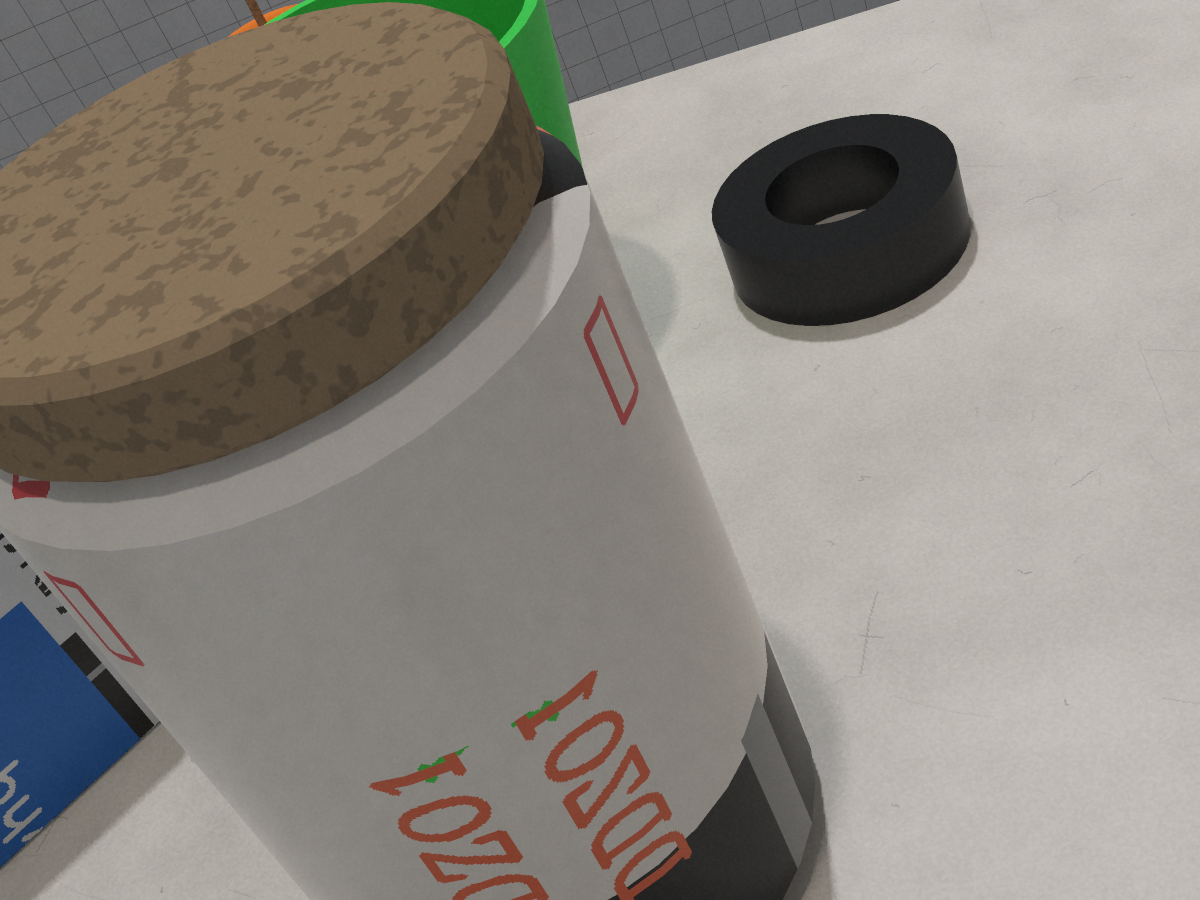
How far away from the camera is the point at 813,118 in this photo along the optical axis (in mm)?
412

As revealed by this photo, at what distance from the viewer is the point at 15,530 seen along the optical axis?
6.55 inches

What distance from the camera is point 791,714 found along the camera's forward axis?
0.779 ft

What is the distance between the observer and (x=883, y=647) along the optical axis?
0.268 m

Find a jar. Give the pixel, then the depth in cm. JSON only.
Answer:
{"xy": [386, 477], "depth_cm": 15.5}

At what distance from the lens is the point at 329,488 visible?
0.503ft

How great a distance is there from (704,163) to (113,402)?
287 mm

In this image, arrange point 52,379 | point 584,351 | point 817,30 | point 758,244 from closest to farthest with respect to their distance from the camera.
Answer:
point 52,379 → point 584,351 → point 758,244 → point 817,30

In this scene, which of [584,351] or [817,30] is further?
[817,30]

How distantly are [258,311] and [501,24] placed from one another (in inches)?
8.30

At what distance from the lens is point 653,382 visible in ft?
0.623

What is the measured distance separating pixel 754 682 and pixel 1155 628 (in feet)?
0.262

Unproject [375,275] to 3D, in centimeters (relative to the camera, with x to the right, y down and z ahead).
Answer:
(-2.2, -1.7, 14.8)

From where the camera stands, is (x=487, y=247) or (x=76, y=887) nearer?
(x=487, y=247)

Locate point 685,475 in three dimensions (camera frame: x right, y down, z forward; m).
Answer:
(0.011, 0.003, 0.198)

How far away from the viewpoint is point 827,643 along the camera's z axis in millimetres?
273

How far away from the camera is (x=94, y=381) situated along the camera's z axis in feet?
0.480

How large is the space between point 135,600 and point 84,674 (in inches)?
5.92
